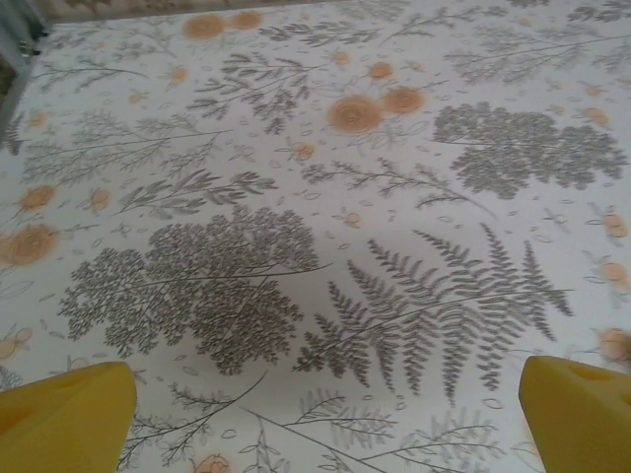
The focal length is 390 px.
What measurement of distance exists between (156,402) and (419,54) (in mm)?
323

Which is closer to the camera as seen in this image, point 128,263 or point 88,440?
point 88,440

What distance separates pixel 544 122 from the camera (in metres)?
0.28

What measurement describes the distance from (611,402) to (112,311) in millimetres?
235

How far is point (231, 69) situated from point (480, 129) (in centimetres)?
21.0

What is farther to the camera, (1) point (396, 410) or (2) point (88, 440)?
(1) point (396, 410)

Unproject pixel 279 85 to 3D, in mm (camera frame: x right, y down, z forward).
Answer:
(-32, -125, 315)

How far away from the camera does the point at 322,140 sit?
28.4 centimetres

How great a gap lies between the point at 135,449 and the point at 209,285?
91mm

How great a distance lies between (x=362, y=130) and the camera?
0.941 feet

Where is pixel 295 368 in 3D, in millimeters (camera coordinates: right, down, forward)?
(-13, 70, 205)

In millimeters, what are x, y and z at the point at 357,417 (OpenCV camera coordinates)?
(19, 91, 193)

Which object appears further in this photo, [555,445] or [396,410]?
[396,410]

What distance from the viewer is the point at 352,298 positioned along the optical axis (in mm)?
223

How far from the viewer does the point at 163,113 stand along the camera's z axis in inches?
11.99

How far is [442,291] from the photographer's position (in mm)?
223

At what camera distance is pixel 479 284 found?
0.735 ft

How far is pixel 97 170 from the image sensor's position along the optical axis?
27.9cm

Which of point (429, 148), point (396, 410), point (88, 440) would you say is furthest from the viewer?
point (429, 148)

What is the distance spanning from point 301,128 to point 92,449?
0.25 m

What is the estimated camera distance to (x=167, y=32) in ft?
1.18

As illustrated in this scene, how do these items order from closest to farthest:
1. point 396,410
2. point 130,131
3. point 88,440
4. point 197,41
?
point 88,440
point 396,410
point 130,131
point 197,41

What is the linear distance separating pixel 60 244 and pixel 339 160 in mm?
195
